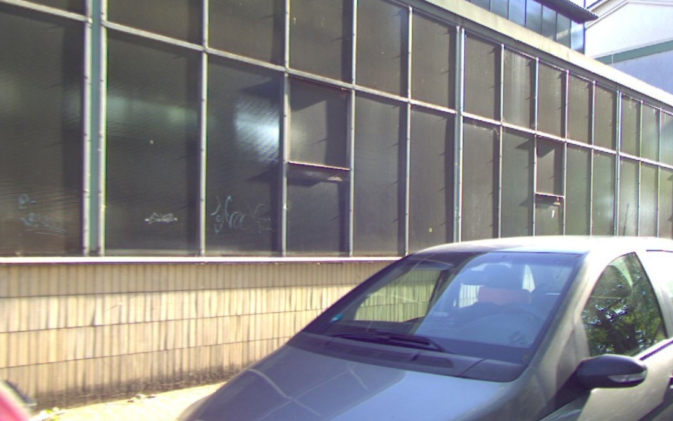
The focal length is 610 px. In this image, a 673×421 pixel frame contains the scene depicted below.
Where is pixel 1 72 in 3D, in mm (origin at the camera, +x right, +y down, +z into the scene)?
(-2566, -1014, 4628)

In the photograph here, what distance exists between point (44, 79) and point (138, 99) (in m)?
0.79

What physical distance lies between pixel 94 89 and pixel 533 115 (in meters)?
7.00

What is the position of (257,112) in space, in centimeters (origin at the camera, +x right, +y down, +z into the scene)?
(-81, -96, 623)

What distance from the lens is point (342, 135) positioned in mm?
7012

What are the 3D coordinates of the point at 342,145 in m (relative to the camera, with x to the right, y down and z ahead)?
(0.07, -0.71, 7.01)

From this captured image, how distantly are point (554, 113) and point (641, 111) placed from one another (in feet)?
10.9

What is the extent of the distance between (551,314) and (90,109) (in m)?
3.92

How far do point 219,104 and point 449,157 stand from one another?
3.56m

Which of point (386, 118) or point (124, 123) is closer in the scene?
point (124, 123)

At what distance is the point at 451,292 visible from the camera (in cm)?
413

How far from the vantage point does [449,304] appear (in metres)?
4.22

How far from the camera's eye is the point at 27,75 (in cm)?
477

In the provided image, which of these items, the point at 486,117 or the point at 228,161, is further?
the point at 486,117

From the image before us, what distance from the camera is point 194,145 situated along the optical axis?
577 cm

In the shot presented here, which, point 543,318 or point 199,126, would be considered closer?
point 543,318

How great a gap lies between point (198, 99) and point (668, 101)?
1144 centimetres

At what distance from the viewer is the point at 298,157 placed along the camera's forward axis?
21.6 ft

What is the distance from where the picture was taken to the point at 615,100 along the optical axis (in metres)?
11.6

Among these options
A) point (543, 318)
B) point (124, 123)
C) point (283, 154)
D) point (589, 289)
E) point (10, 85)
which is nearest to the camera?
point (589, 289)

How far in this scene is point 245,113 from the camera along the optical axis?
6.11m

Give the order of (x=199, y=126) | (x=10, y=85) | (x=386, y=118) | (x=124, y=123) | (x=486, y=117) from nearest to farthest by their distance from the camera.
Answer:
(x=10, y=85) < (x=124, y=123) < (x=199, y=126) < (x=386, y=118) < (x=486, y=117)

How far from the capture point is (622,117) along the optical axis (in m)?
12.0
